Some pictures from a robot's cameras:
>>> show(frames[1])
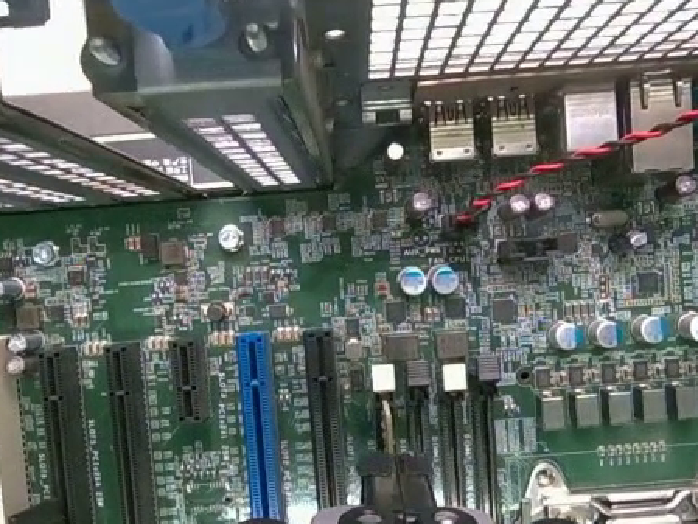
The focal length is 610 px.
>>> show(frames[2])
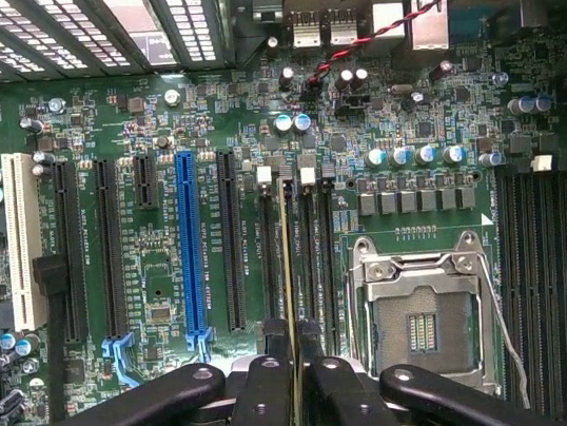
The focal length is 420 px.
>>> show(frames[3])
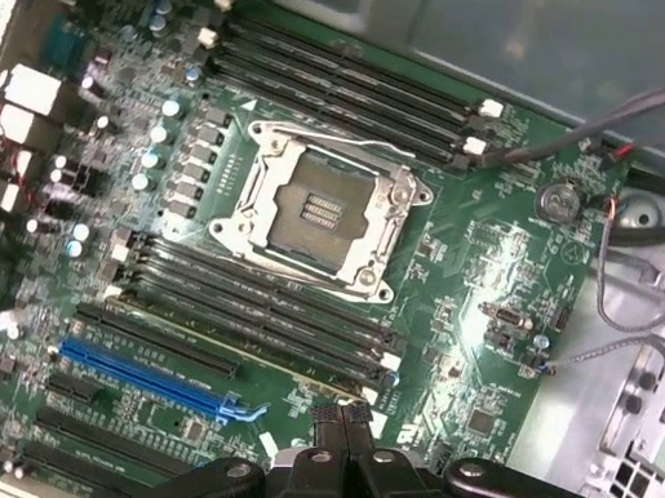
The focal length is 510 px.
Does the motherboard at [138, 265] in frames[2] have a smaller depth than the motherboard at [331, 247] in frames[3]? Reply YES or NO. YES
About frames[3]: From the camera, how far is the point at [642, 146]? approximately 10.5 inches
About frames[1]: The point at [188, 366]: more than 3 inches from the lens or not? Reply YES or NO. YES
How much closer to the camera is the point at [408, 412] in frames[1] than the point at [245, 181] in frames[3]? 3.1 inches
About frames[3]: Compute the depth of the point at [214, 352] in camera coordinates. approximately 10.6 inches
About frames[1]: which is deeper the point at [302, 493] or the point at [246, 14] the point at [302, 493]
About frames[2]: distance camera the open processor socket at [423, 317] approximately 8.6 inches
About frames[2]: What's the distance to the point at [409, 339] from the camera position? approximately 8.6 inches
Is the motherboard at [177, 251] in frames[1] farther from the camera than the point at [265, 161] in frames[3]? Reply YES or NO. NO
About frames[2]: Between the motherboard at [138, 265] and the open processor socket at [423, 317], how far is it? approximately 5.9 inches
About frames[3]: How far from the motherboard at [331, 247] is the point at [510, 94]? approximately 4.8 inches
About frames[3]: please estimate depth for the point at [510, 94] approximately 10.5 inches
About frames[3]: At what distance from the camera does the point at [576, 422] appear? approximately 11.3 inches
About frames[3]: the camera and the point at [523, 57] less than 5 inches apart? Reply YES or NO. NO
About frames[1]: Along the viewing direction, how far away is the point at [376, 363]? approximately 7.5 inches
